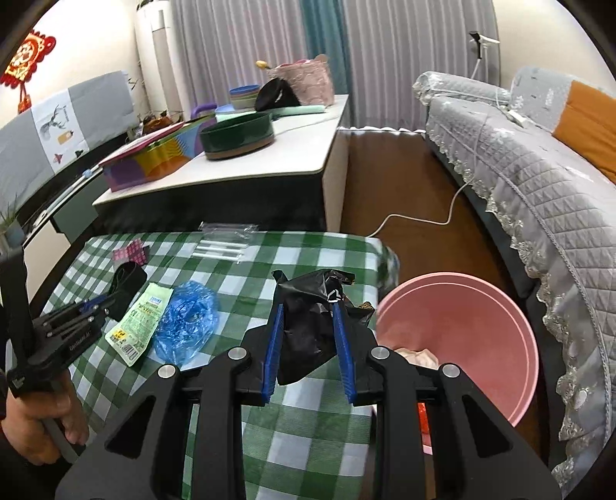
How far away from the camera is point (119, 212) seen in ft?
1.330

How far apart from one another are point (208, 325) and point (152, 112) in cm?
213.0

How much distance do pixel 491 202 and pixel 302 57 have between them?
6.179ft

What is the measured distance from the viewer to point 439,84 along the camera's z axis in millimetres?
1025

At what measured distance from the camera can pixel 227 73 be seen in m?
1.643

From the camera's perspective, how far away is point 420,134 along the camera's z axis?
1.740 metres

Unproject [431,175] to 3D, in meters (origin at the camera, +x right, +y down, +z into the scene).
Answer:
(0.667, -0.418, 1.110)

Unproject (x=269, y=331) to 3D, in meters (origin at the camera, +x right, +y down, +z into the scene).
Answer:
(-0.015, 0.032, 0.090)

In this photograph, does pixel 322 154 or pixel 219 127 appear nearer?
pixel 322 154

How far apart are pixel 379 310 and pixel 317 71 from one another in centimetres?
77.1

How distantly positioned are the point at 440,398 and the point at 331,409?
5.66 inches

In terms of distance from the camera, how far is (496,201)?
0.550 metres

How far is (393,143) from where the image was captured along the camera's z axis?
5.118ft

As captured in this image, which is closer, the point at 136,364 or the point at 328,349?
the point at 328,349

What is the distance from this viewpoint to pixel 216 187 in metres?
0.321

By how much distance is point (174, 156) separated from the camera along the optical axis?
383 millimetres

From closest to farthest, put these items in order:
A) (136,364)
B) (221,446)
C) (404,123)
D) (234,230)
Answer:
1. (221,446)
2. (136,364)
3. (234,230)
4. (404,123)

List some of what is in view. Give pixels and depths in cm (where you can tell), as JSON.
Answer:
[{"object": "grey sofa", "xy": [539, 185]}, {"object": "crumpled black wrapper", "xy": [308, 308], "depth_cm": 11.7}, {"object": "pink bin", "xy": [481, 319], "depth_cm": 28.5}]
